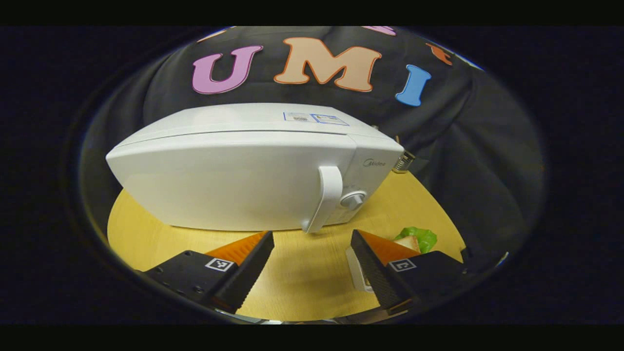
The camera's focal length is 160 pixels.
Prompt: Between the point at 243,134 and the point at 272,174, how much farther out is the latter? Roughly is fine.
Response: 3cm

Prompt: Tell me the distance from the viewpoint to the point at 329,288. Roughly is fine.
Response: 22cm

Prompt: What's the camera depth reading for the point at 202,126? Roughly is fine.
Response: 15cm

